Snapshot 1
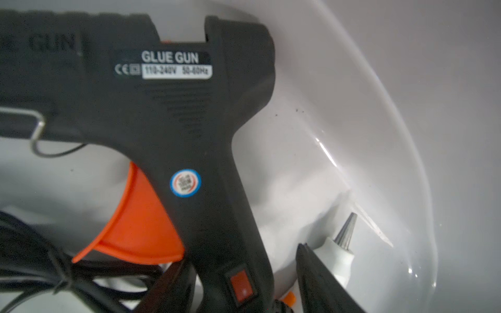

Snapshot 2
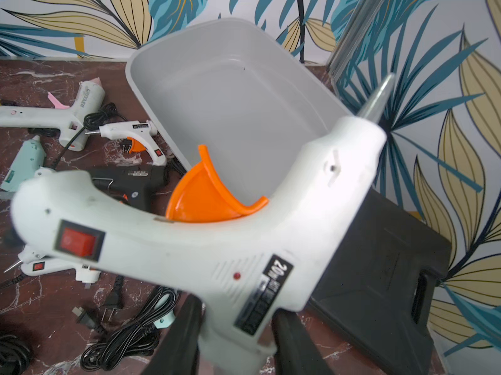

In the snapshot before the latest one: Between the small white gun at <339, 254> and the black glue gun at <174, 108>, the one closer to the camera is the black glue gun.
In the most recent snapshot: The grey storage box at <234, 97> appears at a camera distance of 51.0 centimeters.
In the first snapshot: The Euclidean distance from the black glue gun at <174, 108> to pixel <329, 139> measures 9.6 centimeters.
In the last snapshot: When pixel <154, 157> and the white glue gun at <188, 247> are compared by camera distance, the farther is pixel <154, 157>.
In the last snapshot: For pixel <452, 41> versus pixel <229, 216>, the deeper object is pixel <452, 41>.
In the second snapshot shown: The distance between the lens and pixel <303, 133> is 50.6 centimeters.
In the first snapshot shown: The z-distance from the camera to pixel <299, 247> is 9.1 centimeters.
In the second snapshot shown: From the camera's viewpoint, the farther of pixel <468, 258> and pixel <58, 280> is pixel <468, 258>.
